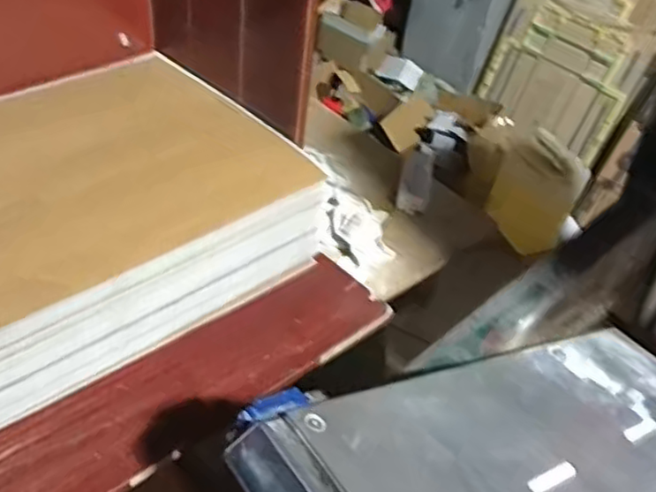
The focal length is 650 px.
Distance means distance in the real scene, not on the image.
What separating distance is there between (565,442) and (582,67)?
6.697 feet

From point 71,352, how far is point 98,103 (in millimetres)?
369

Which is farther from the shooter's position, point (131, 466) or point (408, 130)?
point (408, 130)

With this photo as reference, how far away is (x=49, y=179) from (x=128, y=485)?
1.306 feet

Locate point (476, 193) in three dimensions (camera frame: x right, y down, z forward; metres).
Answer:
(0.547, -0.191, 2.482)

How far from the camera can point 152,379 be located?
827 mm

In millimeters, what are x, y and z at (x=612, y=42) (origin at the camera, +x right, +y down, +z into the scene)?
(977, -700, 2365)

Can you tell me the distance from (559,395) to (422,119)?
6.288 ft

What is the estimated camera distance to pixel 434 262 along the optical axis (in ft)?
3.616

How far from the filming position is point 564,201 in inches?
85.07

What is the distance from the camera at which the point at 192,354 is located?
0.866m

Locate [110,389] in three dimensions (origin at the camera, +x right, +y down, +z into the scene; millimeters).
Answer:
(-282, 185, 809)

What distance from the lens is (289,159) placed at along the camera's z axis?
975mm

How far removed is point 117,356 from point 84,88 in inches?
15.51

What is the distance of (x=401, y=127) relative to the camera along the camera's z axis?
2615 mm

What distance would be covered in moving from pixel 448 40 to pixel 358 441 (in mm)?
2458

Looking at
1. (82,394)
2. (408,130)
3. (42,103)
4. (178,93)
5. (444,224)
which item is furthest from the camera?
(408,130)

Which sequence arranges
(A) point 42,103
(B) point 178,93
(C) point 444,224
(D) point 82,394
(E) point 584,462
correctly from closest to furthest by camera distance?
(E) point 584,462 < (D) point 82,394 < (A) point 42,103 < (B) point 178,93 < (C) point 444,224

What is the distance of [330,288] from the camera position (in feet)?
3.246

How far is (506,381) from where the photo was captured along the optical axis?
0.765 m

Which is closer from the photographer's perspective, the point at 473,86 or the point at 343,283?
the point at 343,283

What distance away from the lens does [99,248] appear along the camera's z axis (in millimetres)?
800

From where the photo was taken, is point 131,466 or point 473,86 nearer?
point 131,466
